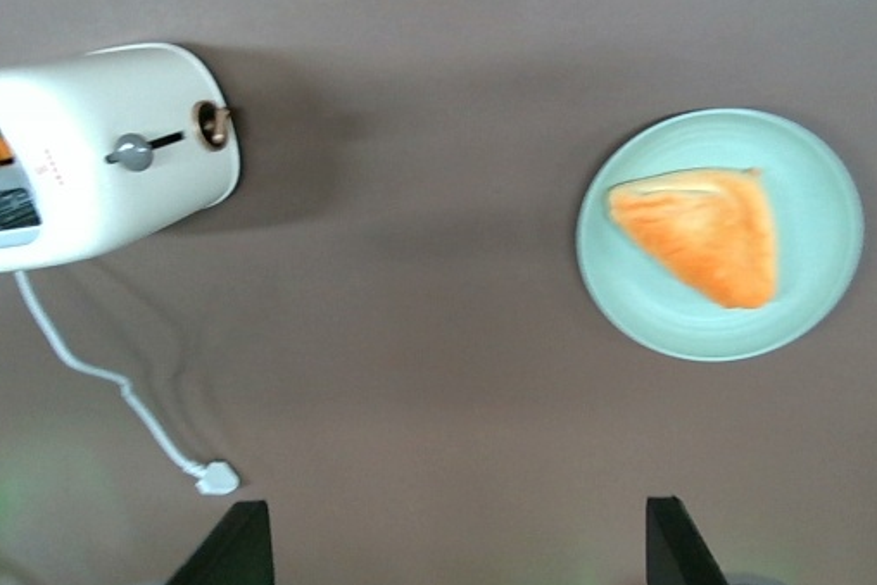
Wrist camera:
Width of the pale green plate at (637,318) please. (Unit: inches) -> 8.2
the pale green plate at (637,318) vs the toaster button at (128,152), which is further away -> pale green plate
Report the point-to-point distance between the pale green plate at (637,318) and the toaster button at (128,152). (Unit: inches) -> 15.0
